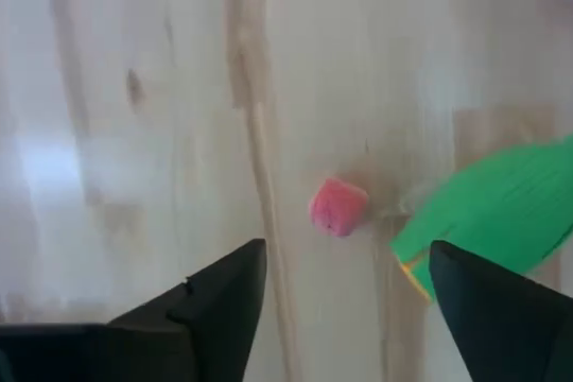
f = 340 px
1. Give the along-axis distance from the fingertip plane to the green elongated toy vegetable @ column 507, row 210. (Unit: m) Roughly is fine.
0.04 meters
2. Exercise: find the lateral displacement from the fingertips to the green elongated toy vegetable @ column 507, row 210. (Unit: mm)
73 millimeters right
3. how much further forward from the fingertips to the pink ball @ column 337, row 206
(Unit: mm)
74 millimeters
